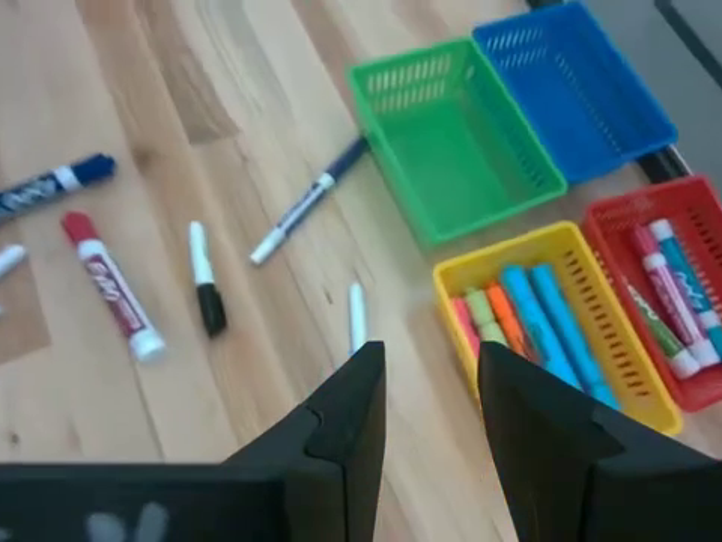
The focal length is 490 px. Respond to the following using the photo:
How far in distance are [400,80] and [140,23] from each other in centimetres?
23.5

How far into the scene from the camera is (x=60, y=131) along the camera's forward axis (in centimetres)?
38.7

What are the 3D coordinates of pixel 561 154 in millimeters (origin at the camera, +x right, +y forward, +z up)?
(176, 419, 102)

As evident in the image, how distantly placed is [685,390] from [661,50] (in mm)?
1806

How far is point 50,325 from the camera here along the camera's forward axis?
1.099ft

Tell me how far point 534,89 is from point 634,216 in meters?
0.151

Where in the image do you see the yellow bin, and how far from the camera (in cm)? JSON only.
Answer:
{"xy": [534, 322], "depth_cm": 33.2}

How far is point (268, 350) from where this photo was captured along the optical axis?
34.2cm

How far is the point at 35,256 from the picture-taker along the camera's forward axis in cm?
35.1

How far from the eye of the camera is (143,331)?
0.323 metres

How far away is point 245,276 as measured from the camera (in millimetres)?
359

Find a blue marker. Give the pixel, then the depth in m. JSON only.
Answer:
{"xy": [21, 197], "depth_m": 0.349}

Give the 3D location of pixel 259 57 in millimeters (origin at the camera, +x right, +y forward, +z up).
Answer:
(-88, 430, 185)

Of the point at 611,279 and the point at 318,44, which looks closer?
the point at 611,279

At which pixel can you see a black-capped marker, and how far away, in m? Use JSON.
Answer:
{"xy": [205, 282], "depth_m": 0.345}

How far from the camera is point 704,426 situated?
35.0cm

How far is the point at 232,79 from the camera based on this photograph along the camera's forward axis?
419mm

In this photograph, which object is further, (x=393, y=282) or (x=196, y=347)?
(x=393, y=282)

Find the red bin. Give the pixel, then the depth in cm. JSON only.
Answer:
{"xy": [670, 303], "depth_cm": 36.7}

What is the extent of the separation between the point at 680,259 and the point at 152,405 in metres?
0.407

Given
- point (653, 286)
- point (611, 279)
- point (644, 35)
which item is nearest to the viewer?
point (611, 279)

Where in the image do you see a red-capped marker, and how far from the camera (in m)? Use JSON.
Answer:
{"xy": [115, 295], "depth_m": 0.330}
